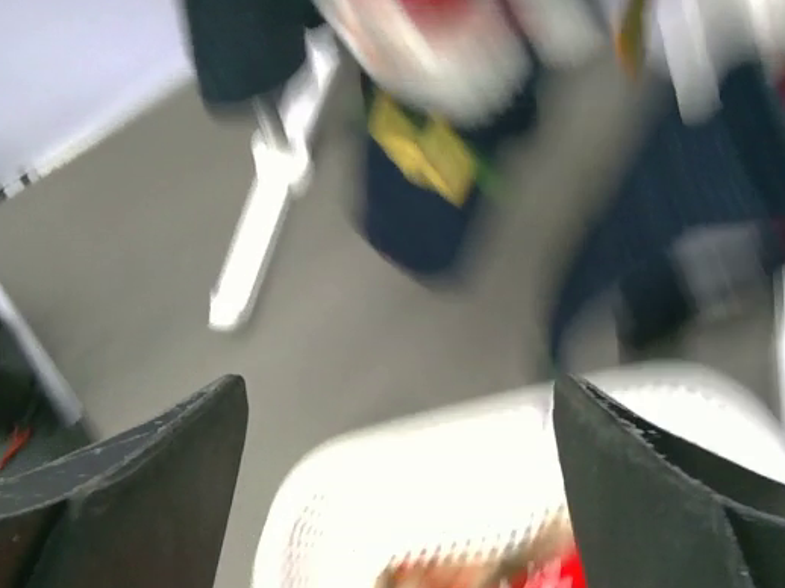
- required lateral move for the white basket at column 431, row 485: right
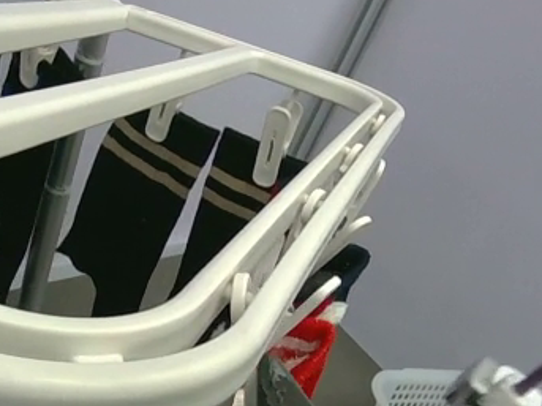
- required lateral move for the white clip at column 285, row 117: right
